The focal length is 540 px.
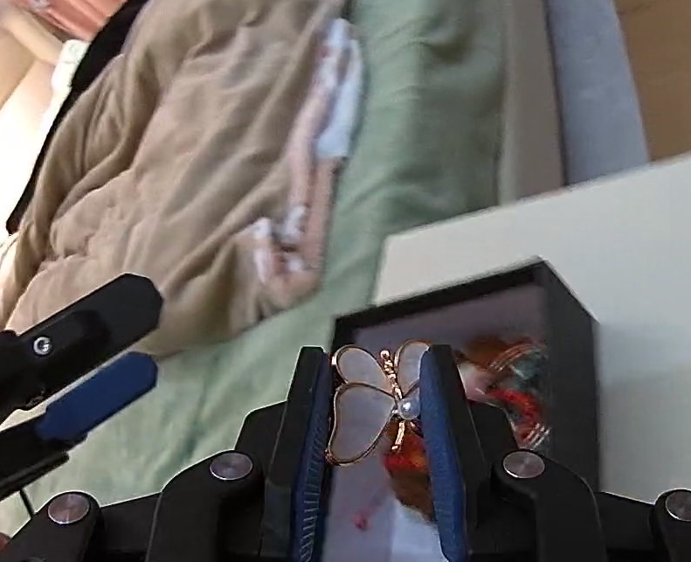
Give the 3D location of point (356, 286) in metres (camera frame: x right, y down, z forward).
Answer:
(0.008, 0.004, 0.357)

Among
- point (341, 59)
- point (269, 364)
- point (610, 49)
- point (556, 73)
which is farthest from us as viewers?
point (556, 73)

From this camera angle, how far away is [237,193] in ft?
1.466

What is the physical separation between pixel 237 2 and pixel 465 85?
0.284 metres

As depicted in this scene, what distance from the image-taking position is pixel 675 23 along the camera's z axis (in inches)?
30.12

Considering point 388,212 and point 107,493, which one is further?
point 107,493

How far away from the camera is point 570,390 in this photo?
0.169m

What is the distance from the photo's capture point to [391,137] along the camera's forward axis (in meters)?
0.425

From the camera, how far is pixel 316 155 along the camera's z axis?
43.9 cm

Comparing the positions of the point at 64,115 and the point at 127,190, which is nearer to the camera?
the point at 127,190

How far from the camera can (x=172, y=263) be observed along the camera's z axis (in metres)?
0.419

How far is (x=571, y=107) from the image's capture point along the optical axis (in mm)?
877

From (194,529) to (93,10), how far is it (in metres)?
2.355

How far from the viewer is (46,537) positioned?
6.3 centimetres

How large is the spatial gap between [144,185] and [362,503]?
464 millimetres

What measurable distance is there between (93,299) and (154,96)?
0.602m

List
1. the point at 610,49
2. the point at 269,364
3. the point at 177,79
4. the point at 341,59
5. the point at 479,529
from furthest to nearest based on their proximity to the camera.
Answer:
the point at 610,49 → the point at 177,79 → the point at 341,59 → the point at 269,364 → the point at 479,529

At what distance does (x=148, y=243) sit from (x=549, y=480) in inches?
16.80

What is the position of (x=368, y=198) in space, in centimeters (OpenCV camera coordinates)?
(1.7, -6.1, 39.9)

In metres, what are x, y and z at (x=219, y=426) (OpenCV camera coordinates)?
(-0.092, 0.108, 0.377)

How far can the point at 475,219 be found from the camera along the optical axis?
11.64 inches

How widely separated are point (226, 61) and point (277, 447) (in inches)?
21.88

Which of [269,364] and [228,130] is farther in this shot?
[228,130]
